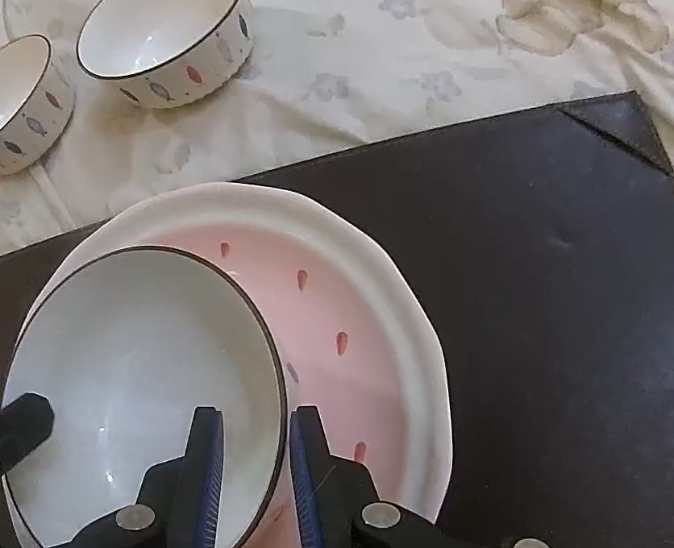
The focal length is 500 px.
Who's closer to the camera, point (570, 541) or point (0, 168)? point (570, 541)
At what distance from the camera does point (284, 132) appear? ~25.5 cm
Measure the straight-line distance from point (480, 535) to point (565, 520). ~3.5 cm
